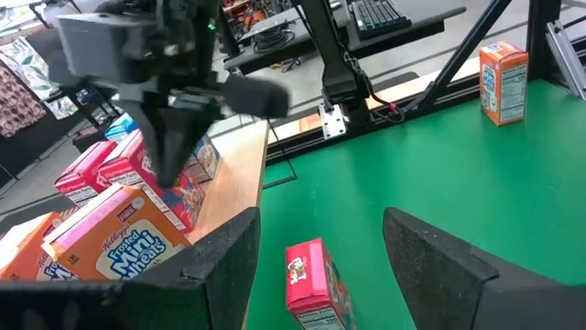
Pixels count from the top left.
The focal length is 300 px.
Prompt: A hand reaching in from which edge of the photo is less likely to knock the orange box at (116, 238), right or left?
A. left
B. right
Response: B

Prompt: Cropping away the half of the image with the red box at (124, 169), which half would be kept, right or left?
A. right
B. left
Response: A

